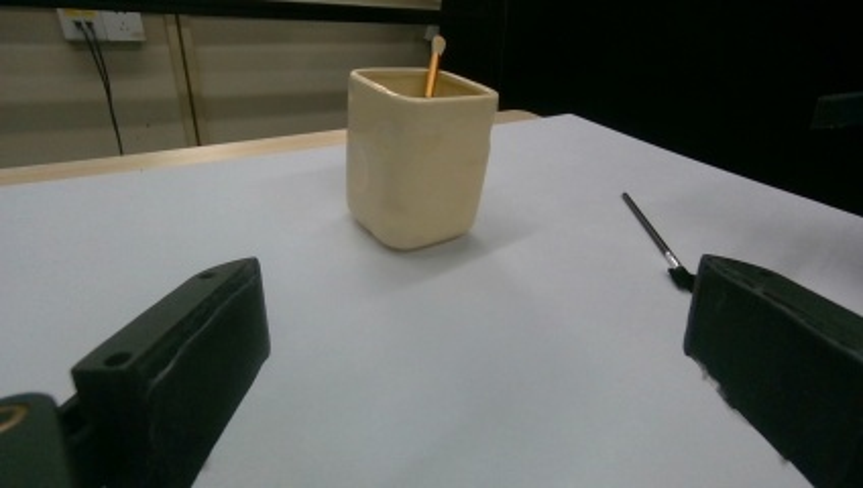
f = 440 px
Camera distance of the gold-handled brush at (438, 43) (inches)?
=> 13.0 in
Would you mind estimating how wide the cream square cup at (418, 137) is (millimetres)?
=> 97 mm
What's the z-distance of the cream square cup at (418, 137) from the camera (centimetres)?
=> 26.4 cm
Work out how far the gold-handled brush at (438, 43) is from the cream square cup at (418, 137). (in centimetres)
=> 11.0 cm
